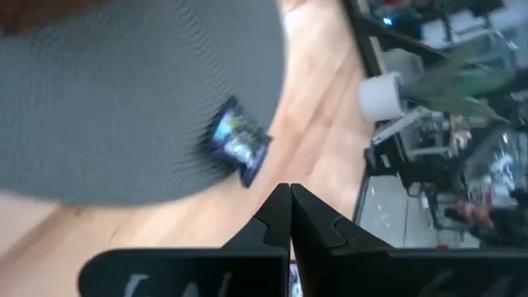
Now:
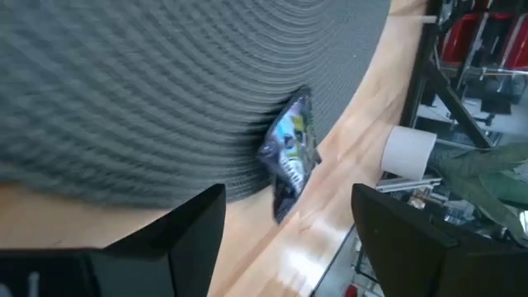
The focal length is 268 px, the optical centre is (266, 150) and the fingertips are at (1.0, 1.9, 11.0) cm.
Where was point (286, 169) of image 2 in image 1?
[234, 154]
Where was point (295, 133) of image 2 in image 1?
[233, 129]
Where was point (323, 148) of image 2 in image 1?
[278, 129]
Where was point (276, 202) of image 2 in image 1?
[242, 177]
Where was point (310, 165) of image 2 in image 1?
[263, 144]
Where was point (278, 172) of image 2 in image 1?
[231, 158]
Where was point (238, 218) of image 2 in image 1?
[222, 199]
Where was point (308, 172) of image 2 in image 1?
[262, 149]
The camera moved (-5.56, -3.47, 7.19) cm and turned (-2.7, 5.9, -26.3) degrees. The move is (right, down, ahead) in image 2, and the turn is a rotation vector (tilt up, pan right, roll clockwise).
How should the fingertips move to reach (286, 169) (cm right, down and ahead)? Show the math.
In image 1: (234, 154)
Lens distortion: small
Corrected for the turn = (234, 154) rotated by (2.7, -5.9, 26.3) degrees = (211, 121)
Disparity in x = 211 - 286 = -75 px
Pixels from centre = 211 - 266 = -55 px
Depth = (focal length × move right - pixels from centre × move ahead) / disparity = (268 × (-5.56) - (-55) × 7.19) / (-75) = (-1490.08 - (-395.45)) / (-75) = -1094.63 / (-75) = 14.6 cm
Right of the camera = (x - centre x) × depth / focal length = (286 - 266) × 14.6 / 268 = 1.1 cm
Down from the camera = (y - centre y) × depth / focal length = (169 - 150) × 14.6 / 268 = 1.0 cm
Offset = (right, down, depth) - fingertips = (1.1, 1.0, 14.6) - (1.0, 1.9, 11.0) = (0.1, -0.9, 3.6) cm
Between the fingers? no
